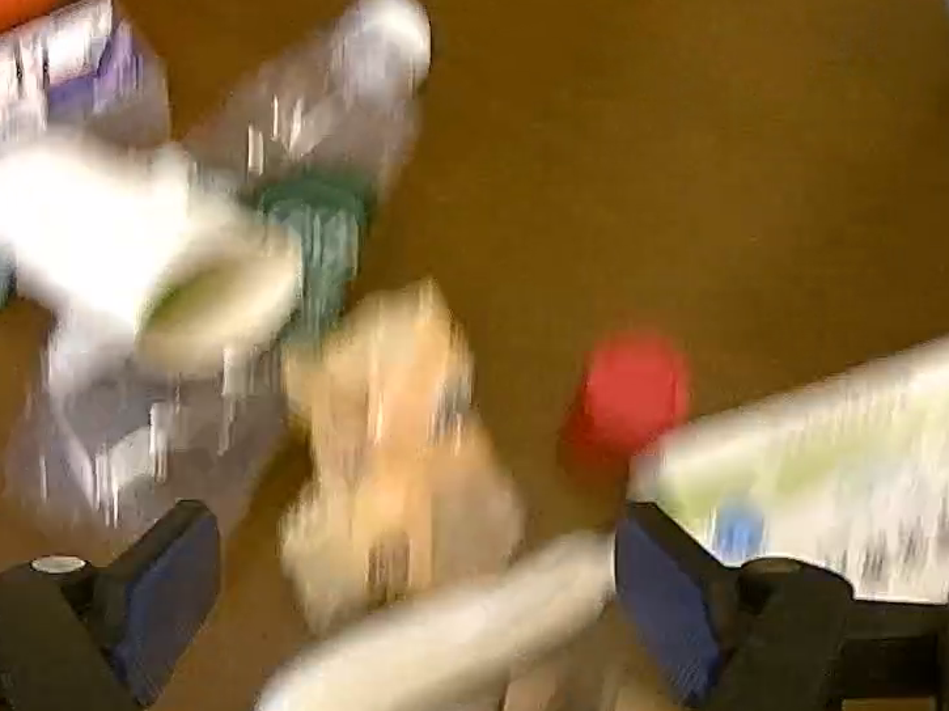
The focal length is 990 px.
Question: An arrow drawn on the photo from the paper cup to the red cap @ <625, 398> points which way horizontally, left or right?
[A] left [B] right
Answer: B

Question: To set a sponge in the same half of the image as the red cap @ <625, 398>, should the robot put it in the right or left half?
[A] right [B] left
Answer: A

Question: Once the picture is rotated 180 degrees, which would have the larger top-origin y pixel value, the paper cup or the red cap @ <625, 398>?
[A] the paper cup [B] the red cap
Answer: A

Question: To blur out the part of the white-green box @ <865, 458> for privacy, which half of the image can stay sharp, right or left?
[A] left [B] right
Answer: A

Question: Reading the photo as a north-up map, which of the red cap @ <625, 398> or the paper cup would you reach first when walking in from its northern edge?
[A] the paper cup [B] the red cap
Answer: A

